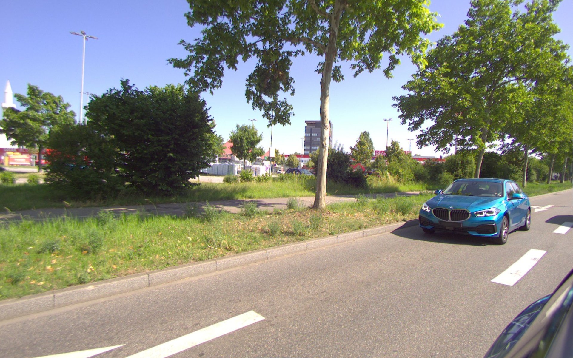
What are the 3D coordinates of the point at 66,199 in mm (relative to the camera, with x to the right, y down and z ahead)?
(-8483, 892, 11641)

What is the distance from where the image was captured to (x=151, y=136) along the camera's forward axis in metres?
11.6

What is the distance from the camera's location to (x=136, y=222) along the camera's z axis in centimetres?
677

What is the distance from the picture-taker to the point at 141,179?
38.9 feet

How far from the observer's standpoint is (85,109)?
12200mm

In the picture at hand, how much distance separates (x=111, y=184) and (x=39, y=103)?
23047 millimetres

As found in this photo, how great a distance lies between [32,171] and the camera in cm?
1467

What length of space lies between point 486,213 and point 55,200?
549 inches

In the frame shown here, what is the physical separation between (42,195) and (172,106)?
6.07 metres

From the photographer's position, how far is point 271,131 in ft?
134

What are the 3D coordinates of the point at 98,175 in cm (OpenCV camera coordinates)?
(-694, -1, 1119)

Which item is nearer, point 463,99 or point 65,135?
point 65,135

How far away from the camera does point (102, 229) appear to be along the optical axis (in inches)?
226

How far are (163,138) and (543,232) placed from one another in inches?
501

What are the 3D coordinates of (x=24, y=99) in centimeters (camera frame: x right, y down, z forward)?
(-2275, -643, 2610)

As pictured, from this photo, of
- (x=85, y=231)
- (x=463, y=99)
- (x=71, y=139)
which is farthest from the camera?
(x=463, y=99)

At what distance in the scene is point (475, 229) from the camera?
654 centimetres

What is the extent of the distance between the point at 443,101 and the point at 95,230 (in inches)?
749

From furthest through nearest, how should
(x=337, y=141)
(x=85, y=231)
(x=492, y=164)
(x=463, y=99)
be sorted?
1. (x=492, y=164)
2. (x=337, y=141)
3. (x=463, y=99)
4. (x=85, y=231)

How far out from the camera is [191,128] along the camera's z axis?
12802mm

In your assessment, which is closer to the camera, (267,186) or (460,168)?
(267,186)

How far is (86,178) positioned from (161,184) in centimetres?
301
